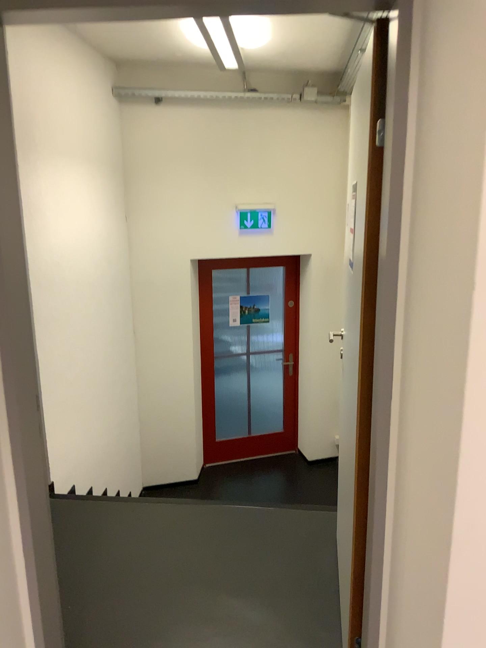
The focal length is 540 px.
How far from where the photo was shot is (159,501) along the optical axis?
287 centimetres

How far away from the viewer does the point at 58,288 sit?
118 inches

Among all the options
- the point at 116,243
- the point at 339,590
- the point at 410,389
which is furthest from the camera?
the point at 116,243

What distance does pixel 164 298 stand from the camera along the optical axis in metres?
4.61

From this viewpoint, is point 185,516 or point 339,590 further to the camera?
point 185,516

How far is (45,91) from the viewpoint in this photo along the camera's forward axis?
2838 mm

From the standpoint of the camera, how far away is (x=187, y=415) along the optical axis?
489 centimetres

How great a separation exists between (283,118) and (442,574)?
4227mm

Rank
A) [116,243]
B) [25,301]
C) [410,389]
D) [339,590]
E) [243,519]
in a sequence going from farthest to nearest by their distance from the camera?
1. [116,243]
2. [243,519]
3. [339,590]
4. [25,301]
5. [410,389]

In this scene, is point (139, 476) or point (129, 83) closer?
point (129, 83)

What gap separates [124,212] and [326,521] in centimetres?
283

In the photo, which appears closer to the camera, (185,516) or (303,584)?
(303,584)

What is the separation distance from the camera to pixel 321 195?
4.81 m

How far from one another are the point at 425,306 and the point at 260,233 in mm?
3777

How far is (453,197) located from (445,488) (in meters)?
0.48

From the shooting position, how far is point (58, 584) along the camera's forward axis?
2.23 meters

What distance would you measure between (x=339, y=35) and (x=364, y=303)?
2.71m

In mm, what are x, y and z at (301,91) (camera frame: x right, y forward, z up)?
(497, 4516, 1895)

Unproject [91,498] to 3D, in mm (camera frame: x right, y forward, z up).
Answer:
(-803, 2865, -968)

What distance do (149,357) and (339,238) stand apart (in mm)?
2021

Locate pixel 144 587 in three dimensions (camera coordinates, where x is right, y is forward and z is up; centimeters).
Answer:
(-40, 223, -112)

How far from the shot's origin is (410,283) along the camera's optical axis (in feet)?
3.78

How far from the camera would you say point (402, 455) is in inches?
47.0
